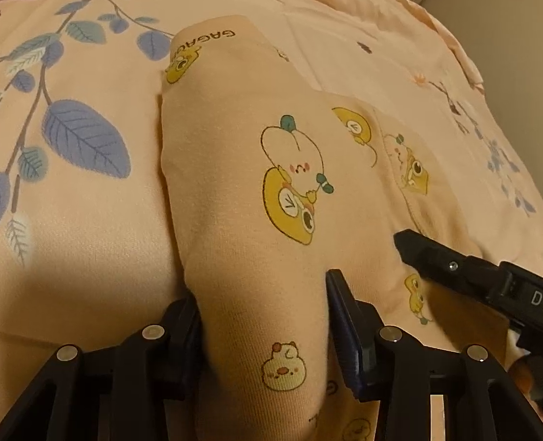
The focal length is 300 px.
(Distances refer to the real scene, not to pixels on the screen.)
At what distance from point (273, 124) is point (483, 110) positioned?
736 mm

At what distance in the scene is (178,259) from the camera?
0.364ft

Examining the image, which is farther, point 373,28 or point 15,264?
point 373,28

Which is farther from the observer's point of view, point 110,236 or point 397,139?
point 397,139

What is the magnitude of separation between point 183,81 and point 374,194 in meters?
0.109

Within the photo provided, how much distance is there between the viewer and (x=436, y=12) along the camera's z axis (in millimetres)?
1125

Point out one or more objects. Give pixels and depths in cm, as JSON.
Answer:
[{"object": "small pink garment", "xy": [252, 169], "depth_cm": 10.1}, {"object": "bed", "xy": [28, 257], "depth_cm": 8.1}]

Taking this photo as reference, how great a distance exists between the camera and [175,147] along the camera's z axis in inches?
4.55

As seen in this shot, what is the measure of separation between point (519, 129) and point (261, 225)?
4.440ft

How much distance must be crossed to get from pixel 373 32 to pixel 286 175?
0.493m

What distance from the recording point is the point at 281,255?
0.307ft

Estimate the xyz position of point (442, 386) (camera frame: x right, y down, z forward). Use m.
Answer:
(0.045, 0.045, 0.063)

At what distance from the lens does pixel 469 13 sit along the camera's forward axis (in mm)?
966

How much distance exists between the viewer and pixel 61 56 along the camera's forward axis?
0.130m

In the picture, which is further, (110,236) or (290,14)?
(290,14)

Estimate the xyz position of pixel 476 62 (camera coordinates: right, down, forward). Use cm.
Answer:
(94.6, -70.6, 100.6)

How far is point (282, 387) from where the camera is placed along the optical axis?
0.078 metres

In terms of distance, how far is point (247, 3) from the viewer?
27.8 cm
